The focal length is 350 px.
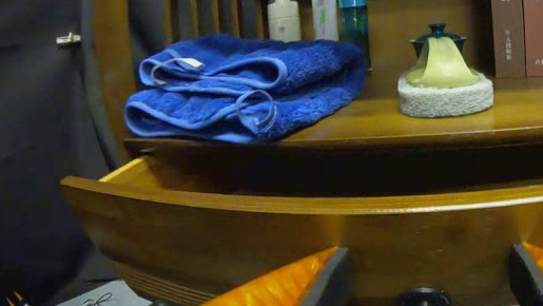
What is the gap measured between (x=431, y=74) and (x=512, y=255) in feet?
0.499

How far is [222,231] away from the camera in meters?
0.170

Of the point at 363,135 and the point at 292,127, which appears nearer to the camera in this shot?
the point at 363,135

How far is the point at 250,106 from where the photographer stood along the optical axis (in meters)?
0.229

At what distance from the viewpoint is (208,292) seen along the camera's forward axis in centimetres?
20.0

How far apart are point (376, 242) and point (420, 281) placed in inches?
1.20

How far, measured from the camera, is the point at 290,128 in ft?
0.764

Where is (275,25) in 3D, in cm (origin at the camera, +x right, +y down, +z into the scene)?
(-0.5, -18.9, 43.8)

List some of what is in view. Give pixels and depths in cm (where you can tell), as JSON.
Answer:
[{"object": "folded blue towel", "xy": [241, 89]}, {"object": "curved brown wooden drawer", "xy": [435, 225], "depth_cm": 12.2}, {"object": "pale round stand", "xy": [445, 101], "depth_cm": 20.2}]

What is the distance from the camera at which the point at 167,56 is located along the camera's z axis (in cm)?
30.6

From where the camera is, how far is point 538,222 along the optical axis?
10.4 centimetres

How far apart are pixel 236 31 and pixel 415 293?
0.455m

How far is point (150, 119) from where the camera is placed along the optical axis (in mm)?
293

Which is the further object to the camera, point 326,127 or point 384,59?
point 384,59

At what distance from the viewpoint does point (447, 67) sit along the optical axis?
0.206 m

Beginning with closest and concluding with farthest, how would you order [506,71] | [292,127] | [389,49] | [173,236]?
1. [173,236]
2. [292,127]
3. [506,71]
4. [389,49]

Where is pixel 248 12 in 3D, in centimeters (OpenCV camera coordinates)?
(-5.4, -24.3, 50.9)

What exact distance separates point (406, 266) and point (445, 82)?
0.145 meters
